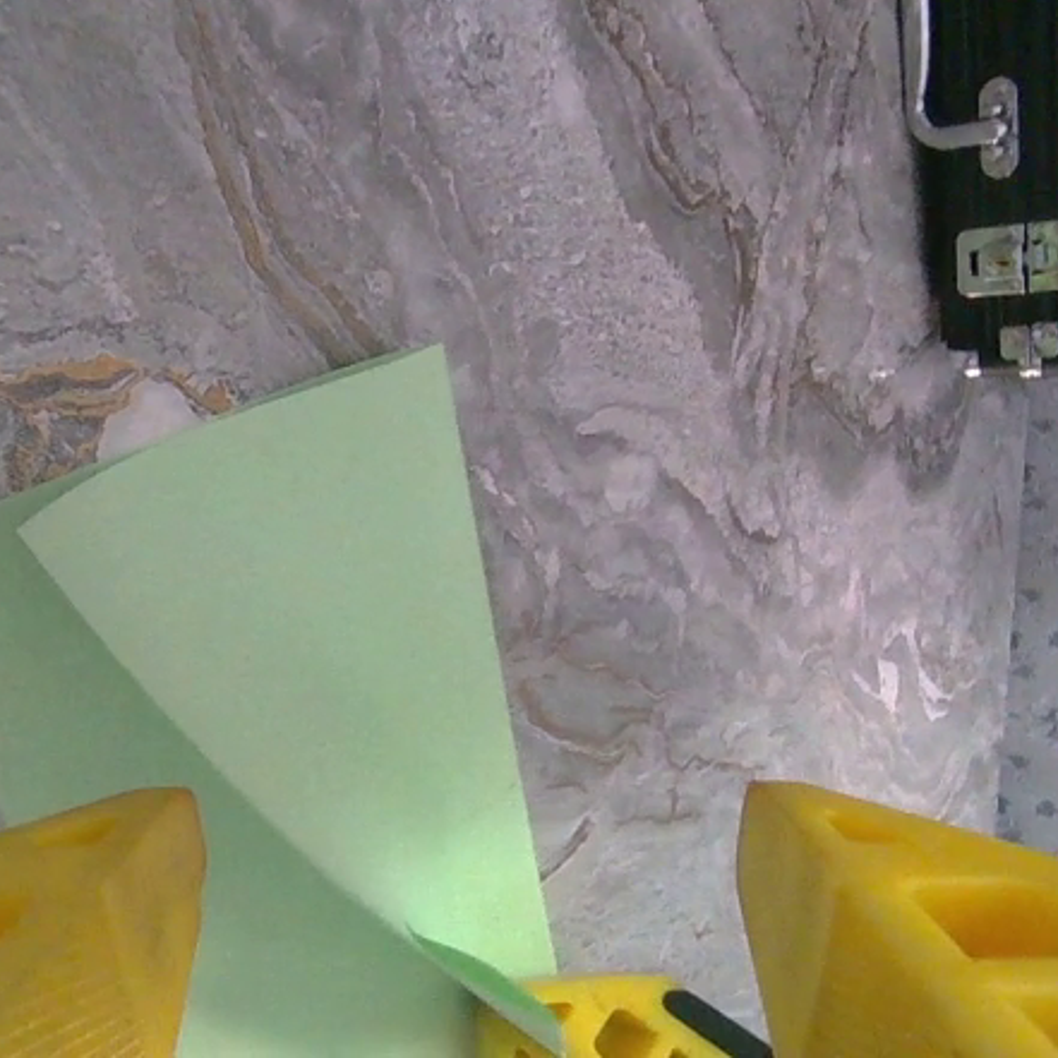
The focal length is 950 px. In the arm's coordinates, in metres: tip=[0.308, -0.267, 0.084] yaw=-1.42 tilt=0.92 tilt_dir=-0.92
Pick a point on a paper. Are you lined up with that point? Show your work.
Paper: pixel (245, 603)
Where the gripper would land if lowered vertically: (111, 704)
Offset right in the image ~ 0.024 m
Offset up in the image ~ 0.013 m
Image right, in the arm's axes = (cos(yaw), sin(yaw)) = (cos(-1.42), sin(-1.42)) = (0.150, -0.989)
Image up, in the arm's axes = (-sin(yaw), cos(yaw)) = (0.989, 0.150)
Move = offset right * image right + offset up * image up = 0.024 * (0.150, -0.989) + 0.013 * (0.989, 0.150) = (0.016, -0.022) m
New position = tip + move = (0.308, -0.267) + (0.016, -0.022) = (0.324, -0.289) m
Length of the move = sqrt(0.016**2 + (-0.022)**2) = 0.027 m
Lined up (within 0.02 m)? 0.027 >= 0.02, so no
